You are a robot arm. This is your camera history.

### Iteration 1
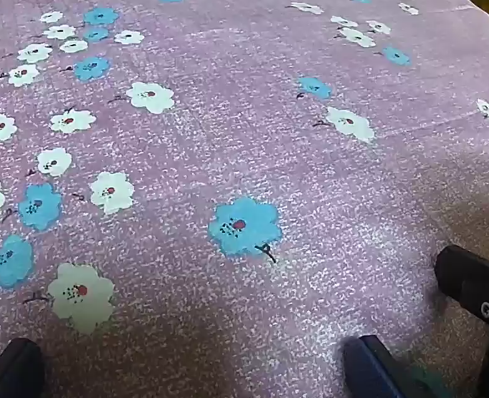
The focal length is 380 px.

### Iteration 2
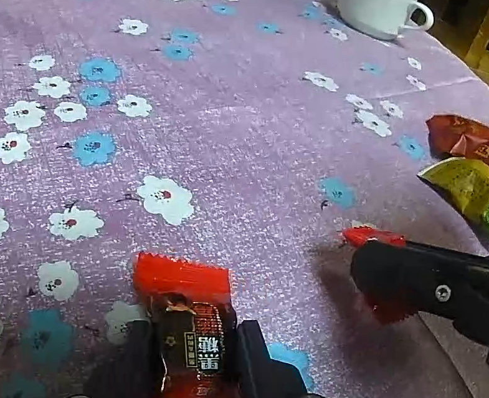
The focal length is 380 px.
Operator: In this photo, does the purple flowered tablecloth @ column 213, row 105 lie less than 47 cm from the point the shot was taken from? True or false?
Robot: True
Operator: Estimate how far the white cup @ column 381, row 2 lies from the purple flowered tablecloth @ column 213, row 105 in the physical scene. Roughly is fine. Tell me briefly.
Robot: About 25 cm, straight-line.
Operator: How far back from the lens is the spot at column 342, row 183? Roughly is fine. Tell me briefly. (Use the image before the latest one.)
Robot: The spot at column 342, row 183 sits about 16 cm away.
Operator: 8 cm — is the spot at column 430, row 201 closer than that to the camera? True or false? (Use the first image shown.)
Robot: False
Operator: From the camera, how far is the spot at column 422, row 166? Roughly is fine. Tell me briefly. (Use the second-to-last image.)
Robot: 17 cm, roughly.
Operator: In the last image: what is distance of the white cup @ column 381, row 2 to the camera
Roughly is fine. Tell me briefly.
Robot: Estimated at 34 cm.
